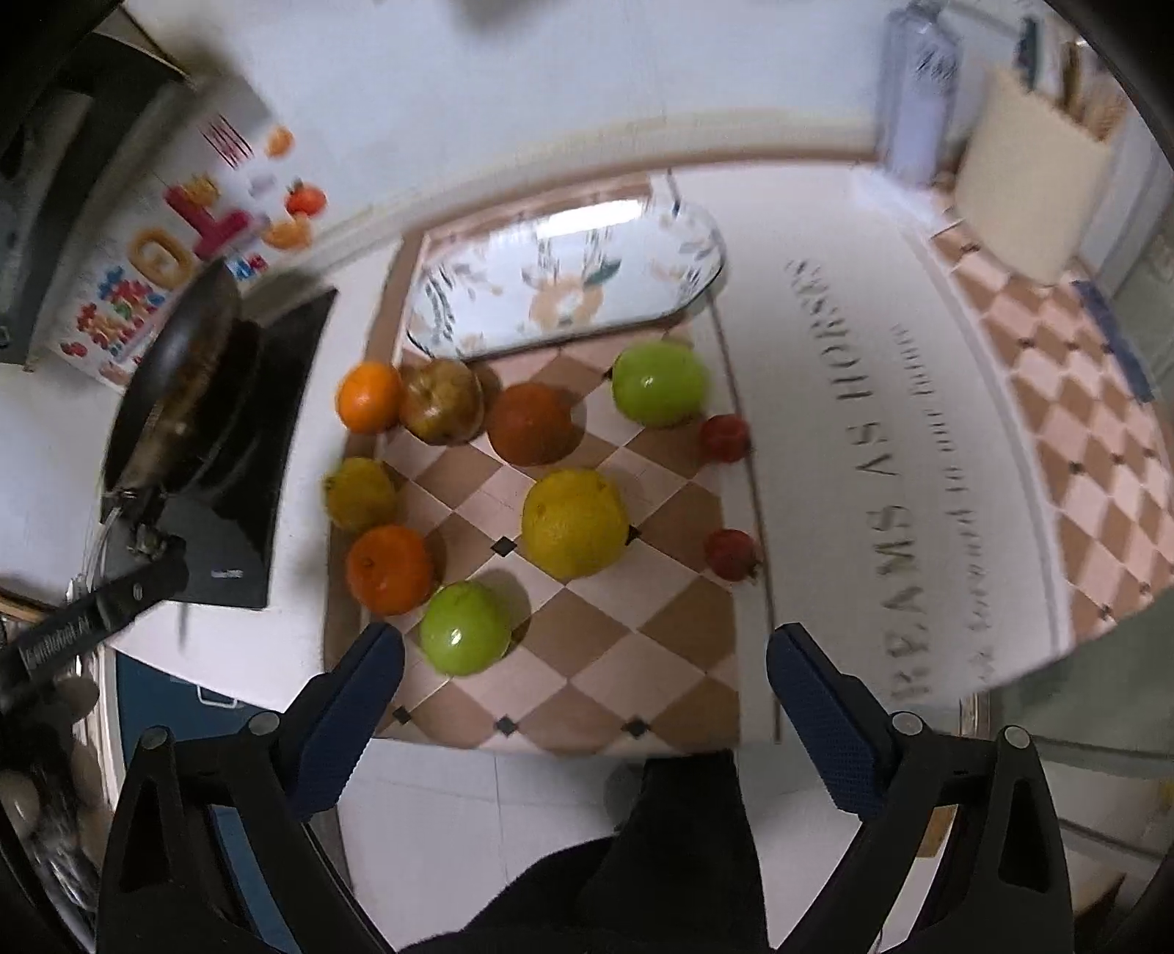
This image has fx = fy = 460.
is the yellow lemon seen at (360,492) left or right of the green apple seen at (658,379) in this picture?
left

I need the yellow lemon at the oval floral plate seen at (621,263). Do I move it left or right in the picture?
right

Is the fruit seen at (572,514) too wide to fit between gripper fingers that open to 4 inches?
no

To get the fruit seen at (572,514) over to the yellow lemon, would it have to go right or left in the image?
left

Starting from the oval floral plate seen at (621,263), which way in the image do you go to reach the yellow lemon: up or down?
down

